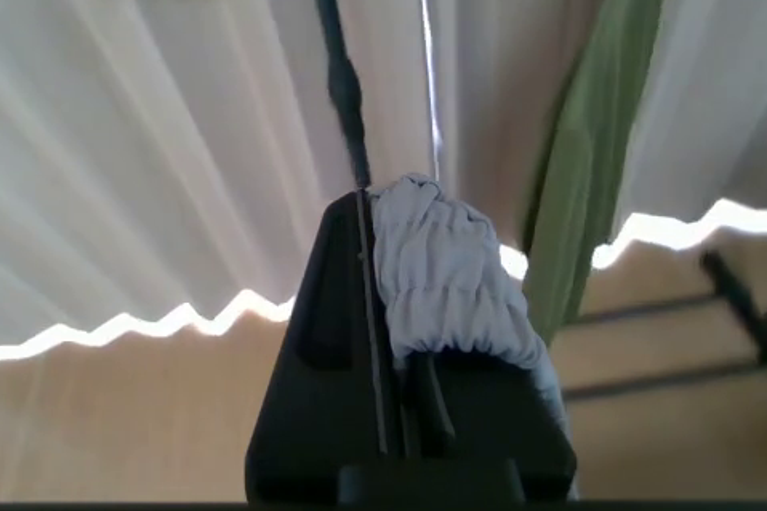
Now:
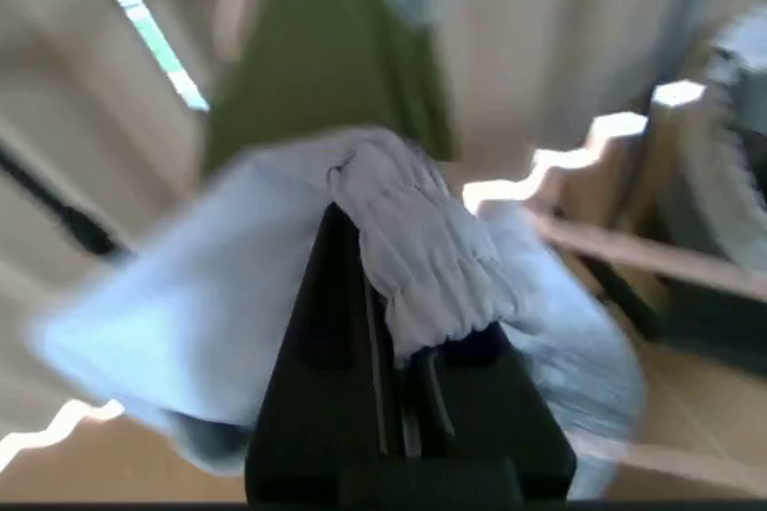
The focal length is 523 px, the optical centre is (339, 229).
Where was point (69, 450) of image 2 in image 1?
[171, 346]
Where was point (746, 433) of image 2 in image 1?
out of view
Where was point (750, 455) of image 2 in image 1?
out of view
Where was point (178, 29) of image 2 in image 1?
out of view
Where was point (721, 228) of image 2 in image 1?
out of view
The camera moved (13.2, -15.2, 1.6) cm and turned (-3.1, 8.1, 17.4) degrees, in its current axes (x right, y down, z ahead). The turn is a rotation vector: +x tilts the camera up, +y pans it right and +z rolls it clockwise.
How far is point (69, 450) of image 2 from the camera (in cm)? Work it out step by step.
Match in image 1: (171, 346)
Lens distortion: small
Without the rotation = (171, 346) rotated by (3.1, -8.1, -17.4) degrees = (130, 380)
Parallax in y = 380 - 450 = -70 px
Pixels from centre = 380 - 229 = 151 px
Depth = (focal length * move down - pixels from centre * move ahead) / parallax = (523 * (-15.2) - 151 * 1.6) / (-70) = (-7949.6 - 241.6) / (-70) = -8191.2 / (-70) = 117.0 cm
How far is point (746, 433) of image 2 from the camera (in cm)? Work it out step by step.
Match in image 1: out of view, so can't triangulate
Depth by eye: about 96.0 cm
